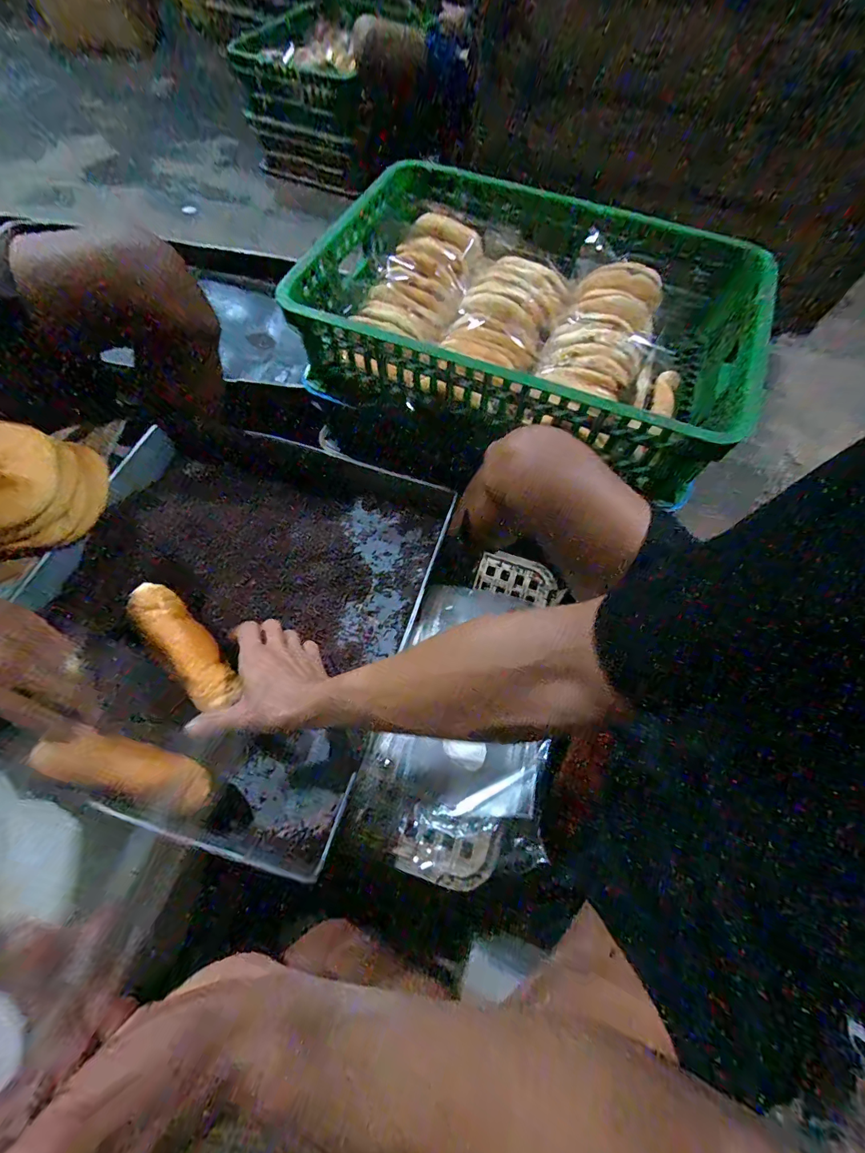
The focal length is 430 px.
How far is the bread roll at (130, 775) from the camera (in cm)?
41.5
